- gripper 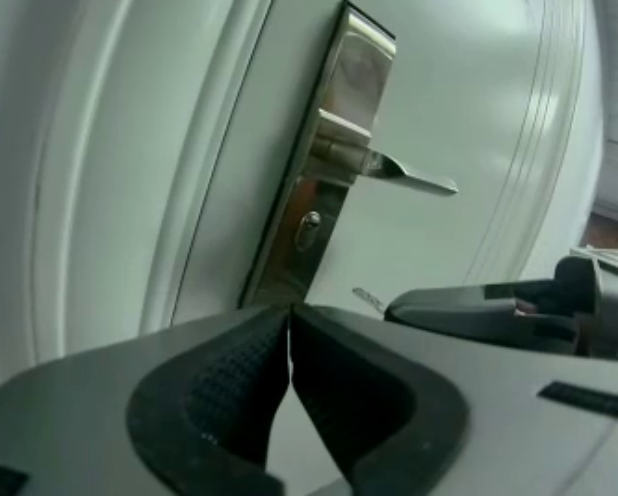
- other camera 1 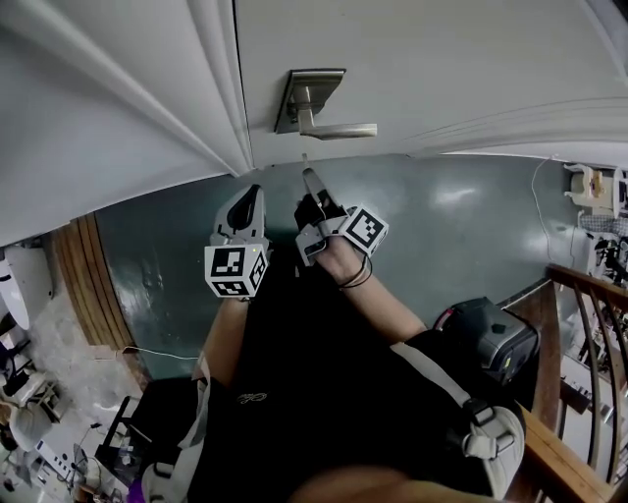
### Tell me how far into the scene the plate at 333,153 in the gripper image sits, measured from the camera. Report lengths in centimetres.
22.2 centimeters.

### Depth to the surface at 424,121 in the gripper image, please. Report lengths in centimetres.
29.5 centimeters.

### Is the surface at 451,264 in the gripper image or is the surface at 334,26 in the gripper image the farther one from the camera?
The surface at 451,264 in the gripper image.

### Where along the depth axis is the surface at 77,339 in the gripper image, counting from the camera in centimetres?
17.8 centimeters.

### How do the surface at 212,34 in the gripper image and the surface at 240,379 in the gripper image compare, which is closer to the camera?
The surface at 240,379 in the gripper image.

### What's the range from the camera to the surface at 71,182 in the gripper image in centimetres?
12.5 centimeters.

